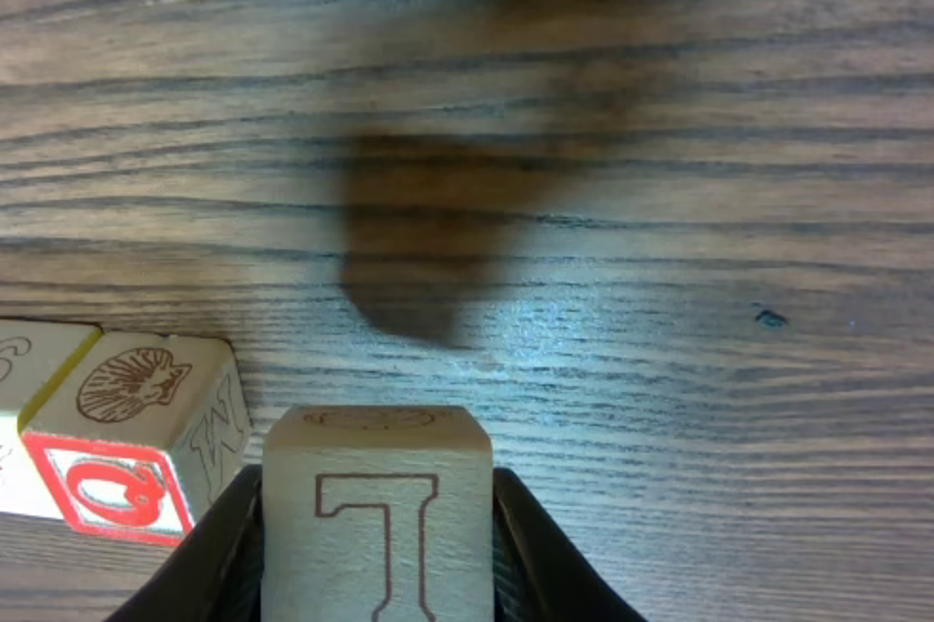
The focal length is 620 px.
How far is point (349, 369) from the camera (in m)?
0.128
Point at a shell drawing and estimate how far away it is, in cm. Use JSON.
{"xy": [136, 381], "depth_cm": 12.0}
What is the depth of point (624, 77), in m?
0.087
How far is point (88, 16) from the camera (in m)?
0.096
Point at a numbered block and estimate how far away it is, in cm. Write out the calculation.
Pixel: (375, 491)
Endpoints: (265, 514), (489, 514)
Apparent size = 489 − 265 = 224 px
Real size ≈ 3.0 cm
Distance = focal length × real size ÷ apparent size = 620 × 3.0 ÷ 224 = 8.3 cm
